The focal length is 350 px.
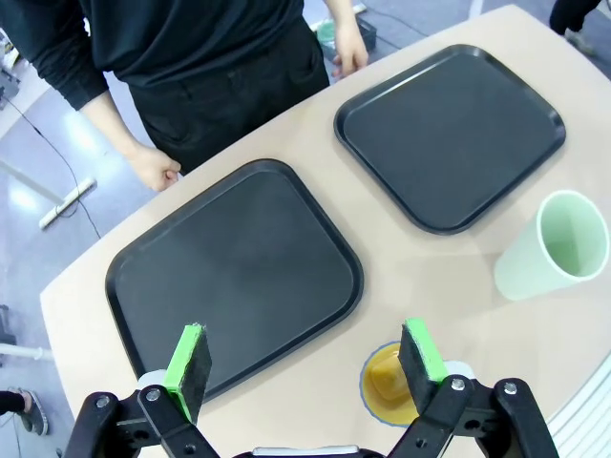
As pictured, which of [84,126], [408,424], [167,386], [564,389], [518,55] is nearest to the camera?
[167,386]

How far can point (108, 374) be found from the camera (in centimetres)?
44.3

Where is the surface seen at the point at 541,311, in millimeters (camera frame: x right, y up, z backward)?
(310, -100, -370)

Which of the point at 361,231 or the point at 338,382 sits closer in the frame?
the point at 338,382

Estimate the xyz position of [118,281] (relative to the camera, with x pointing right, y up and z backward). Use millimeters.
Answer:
(-294, -74, -490)

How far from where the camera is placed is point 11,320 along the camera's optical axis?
162.7 cm

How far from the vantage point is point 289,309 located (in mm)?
430

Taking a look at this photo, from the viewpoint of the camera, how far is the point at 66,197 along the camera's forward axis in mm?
1820

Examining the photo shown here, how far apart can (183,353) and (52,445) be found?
2.174m

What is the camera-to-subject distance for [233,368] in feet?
1.358

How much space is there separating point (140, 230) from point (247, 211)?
0.189 m

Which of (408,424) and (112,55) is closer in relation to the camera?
(408,424)

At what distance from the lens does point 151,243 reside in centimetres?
50.2

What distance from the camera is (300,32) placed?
545 mm

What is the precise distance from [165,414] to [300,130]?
0.496 m

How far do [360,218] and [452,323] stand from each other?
18.4cm

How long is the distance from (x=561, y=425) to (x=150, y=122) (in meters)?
0.819

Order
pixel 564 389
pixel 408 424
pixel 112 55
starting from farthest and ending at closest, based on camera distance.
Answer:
pixel 112 55 → pixel 564 389 → pixel 408 424

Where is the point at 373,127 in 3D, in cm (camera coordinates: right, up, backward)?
(10.5, 16.4, -50.3)

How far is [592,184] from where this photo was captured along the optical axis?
411 mm

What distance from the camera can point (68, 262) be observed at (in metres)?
1.651

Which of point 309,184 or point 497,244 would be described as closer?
point 497,244

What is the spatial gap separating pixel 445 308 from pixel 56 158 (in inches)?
101.95
